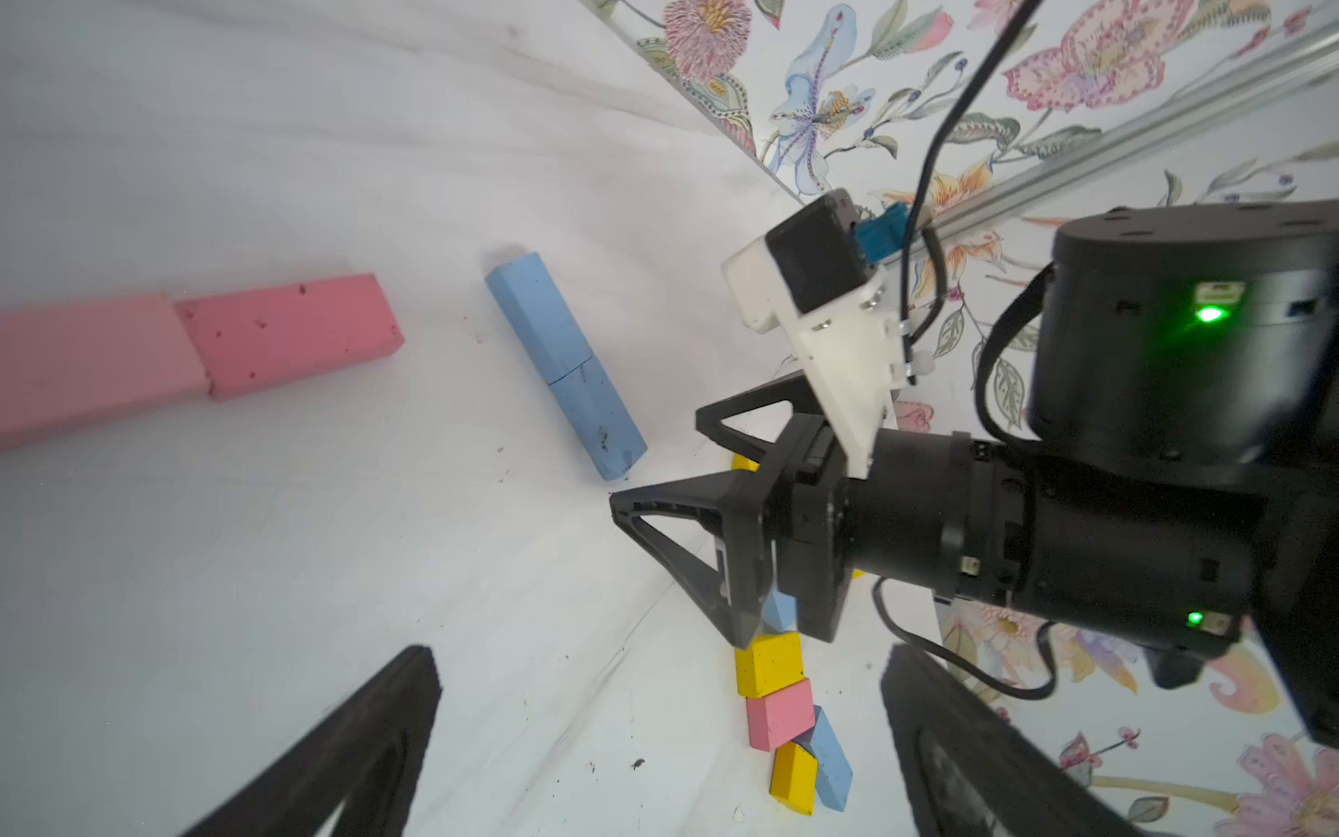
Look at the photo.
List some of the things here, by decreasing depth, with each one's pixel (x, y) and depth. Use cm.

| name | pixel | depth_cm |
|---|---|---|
| blue block | [835, 777] | 33.2 |
| yellow block | [793, 784] | 29.9 |
| blue block | [525, 291] | 23.9 |
| pink block | [247, 342] | 15.4 |

